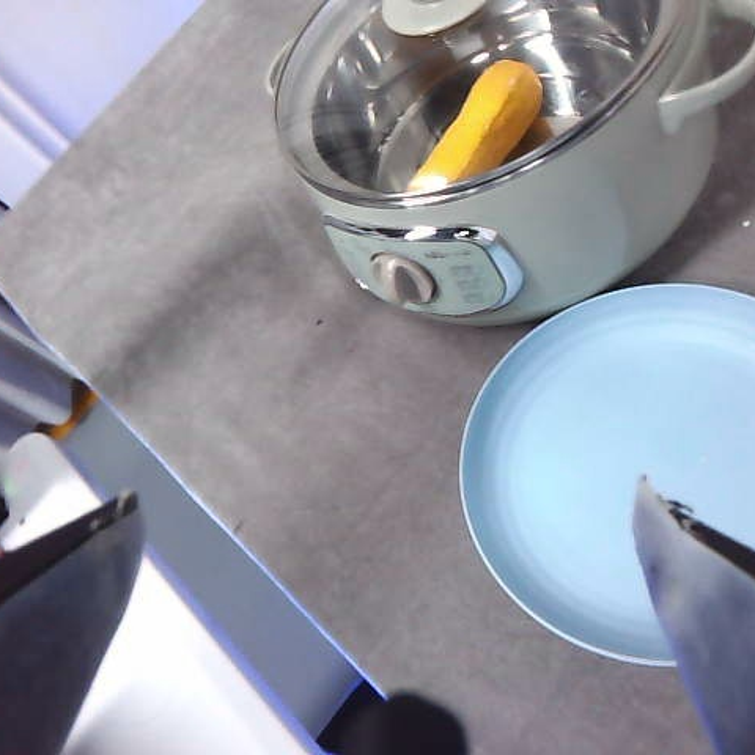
the light-blue plate at <699, 389> distance along gripper axis = 9in
the light-blue plate at <699, 389> lateral side = right
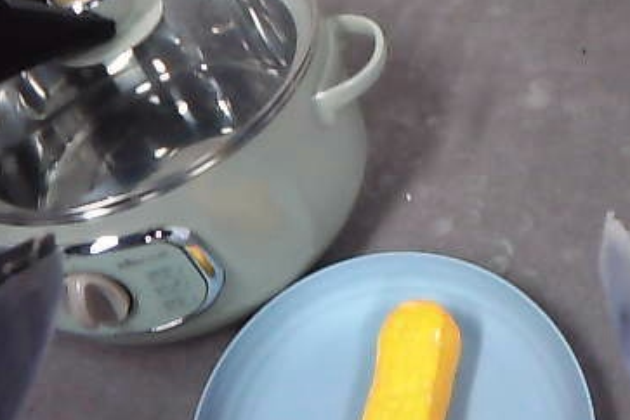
the plate at <280, 408> distance along gripper axis = 9in
the yellow corn at <419, 335> lateral side = right
